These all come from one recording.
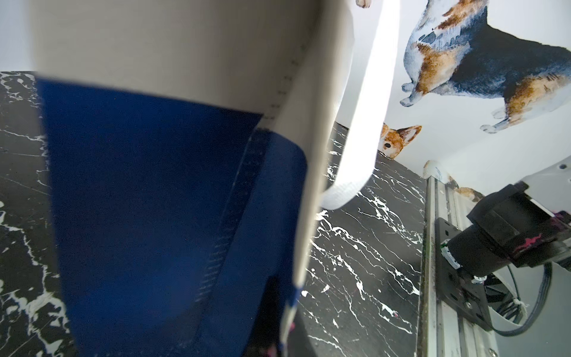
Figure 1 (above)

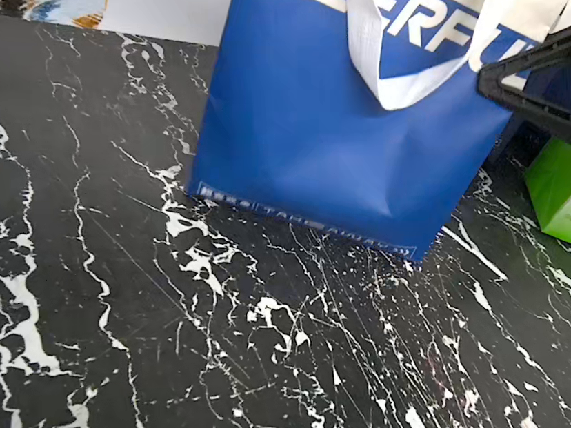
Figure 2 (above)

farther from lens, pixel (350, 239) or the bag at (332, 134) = Pixel (350, 239)
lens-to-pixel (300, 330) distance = 29.4 cm
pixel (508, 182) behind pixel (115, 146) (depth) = 16.0 cm
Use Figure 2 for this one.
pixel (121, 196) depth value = 33.1 cm
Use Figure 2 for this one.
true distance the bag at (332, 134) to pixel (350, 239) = 8.8 cm
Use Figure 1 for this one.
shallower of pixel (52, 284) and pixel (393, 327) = Pixel (52, 284)
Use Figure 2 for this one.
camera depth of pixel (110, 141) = 36.6 cm
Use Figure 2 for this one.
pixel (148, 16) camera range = 50.4 cm
